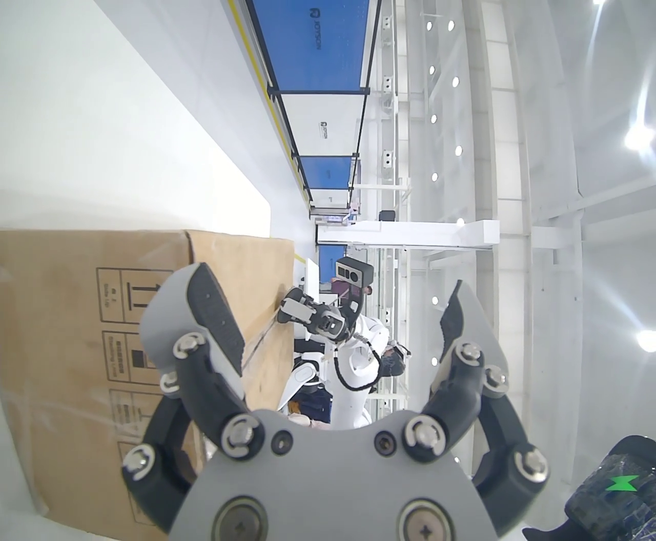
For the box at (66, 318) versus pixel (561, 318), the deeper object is pixel (561, 318).
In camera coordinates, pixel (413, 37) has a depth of 18 feet.
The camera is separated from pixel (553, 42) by 12 feet.
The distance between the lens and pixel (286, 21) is 6 feet.
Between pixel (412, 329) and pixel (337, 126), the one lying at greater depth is pixel (412, 329).
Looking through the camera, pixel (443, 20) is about 17 feet away.
